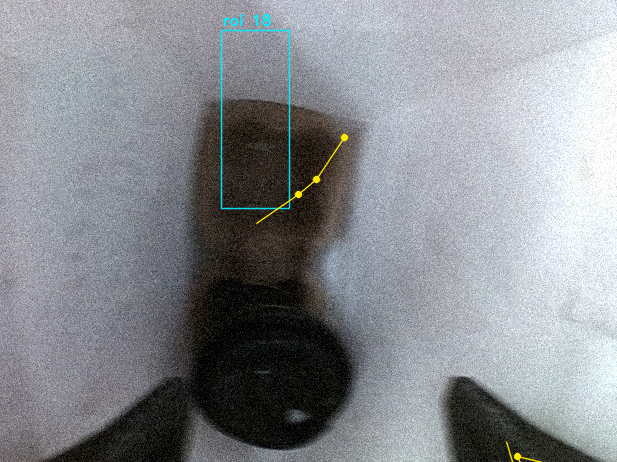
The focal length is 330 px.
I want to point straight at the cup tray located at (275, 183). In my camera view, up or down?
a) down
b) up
b)
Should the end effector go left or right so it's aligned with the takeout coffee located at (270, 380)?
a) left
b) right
a)
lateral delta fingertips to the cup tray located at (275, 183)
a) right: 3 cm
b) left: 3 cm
b)
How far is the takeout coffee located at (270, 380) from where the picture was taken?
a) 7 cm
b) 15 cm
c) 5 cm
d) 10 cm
b)
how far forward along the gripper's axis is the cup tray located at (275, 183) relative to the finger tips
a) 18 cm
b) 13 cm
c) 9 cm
a)
